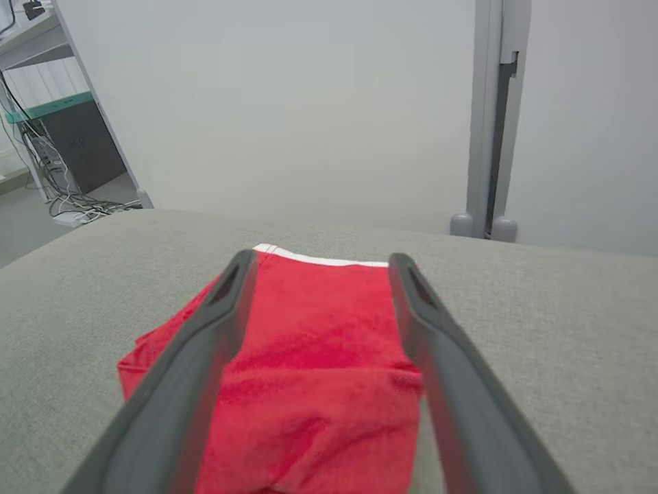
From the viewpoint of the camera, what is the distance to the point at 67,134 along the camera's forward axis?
5.954 ft

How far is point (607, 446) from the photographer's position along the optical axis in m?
0.162

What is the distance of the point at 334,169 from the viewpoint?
696mm

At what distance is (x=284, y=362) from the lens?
16.0 centimetres

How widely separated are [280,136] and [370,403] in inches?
25.97

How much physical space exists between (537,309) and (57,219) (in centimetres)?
217.6

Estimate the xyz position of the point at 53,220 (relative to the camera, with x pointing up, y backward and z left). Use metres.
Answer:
(0.141, -1.746, 1.461)

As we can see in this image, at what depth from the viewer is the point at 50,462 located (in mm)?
199

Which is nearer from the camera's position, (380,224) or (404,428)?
(404,428)

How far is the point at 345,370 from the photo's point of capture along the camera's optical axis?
0.150 meters

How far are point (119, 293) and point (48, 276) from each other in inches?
5.55

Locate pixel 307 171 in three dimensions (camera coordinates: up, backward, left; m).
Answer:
(0.166, -0.731, 0.047)

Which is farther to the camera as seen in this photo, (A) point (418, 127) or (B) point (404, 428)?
(A) point (418, 127)

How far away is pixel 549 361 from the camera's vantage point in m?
0.207

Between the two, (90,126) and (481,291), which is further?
(90,126)

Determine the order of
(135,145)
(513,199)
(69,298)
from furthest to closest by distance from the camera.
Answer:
(135,145) > (513,199) > (69,298)

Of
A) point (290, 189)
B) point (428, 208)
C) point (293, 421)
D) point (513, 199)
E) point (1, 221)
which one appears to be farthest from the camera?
point (1, 221)

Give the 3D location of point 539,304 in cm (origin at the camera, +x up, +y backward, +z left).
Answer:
(-4.3, -25.0, -15.5)

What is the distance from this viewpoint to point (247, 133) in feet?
2.477

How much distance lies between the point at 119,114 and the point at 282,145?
55.3 centimetres

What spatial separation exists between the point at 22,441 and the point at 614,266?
46.7 centimetres

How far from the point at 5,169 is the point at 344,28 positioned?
2886 mm

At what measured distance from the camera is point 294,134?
695mm
